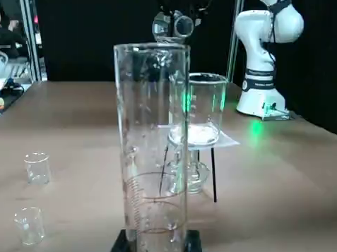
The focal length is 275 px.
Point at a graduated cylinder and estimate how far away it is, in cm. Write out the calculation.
Position in the image: (152, 179)
Edge pixels: (122, 181), (186, 181)
Size in pixels = 186 - 122 = 64 px
Real size ≈ 2.9 cm
Depth = focal length * real size / size in pixels = 275 * 2.9 / 64 = 12.5 cm
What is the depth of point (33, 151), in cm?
74.8
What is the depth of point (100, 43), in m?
1.512
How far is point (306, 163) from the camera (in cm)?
75.9
